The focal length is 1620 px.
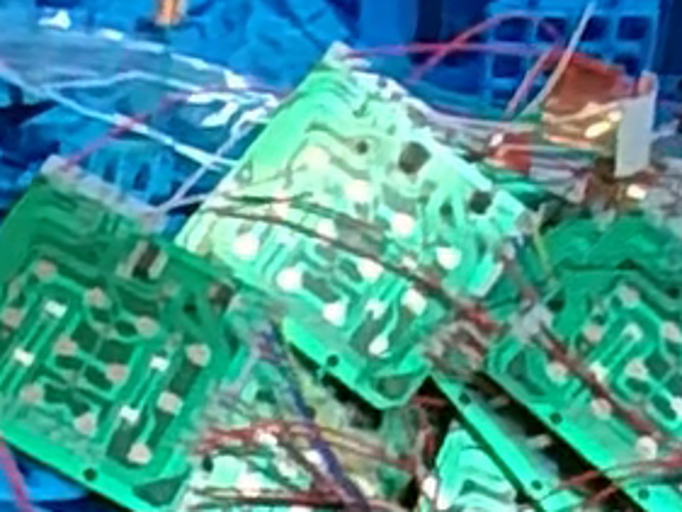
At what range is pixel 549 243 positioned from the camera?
0.434m

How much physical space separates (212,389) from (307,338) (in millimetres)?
30

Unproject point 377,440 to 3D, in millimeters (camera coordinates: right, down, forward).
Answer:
(9, 47, 415)

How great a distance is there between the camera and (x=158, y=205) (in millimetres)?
418

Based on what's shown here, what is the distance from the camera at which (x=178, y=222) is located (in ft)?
1.371

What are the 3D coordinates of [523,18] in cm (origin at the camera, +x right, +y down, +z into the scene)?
(6.4, -8.3, 56.5)

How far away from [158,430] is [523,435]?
0.093 m

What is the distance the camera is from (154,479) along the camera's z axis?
1.259ft

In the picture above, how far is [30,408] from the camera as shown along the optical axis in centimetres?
38.5

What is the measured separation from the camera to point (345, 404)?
0.415 metres

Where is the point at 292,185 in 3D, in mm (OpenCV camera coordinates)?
(-13, -19, 426)

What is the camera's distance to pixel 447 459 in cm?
41.0

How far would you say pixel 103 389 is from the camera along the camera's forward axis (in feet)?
1.287

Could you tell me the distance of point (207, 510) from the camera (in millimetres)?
388
